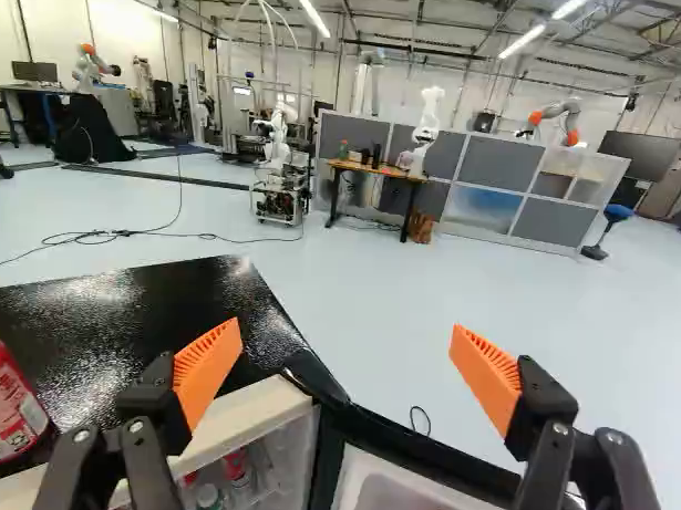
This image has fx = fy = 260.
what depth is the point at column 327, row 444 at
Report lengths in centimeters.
30.6 cm
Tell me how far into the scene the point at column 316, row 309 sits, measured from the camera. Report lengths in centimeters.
176.6 cm
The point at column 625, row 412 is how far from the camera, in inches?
48.3 in
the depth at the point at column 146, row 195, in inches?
129.5 in
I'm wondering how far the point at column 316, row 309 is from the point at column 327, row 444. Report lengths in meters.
1.474 m
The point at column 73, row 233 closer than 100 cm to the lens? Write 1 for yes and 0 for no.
0
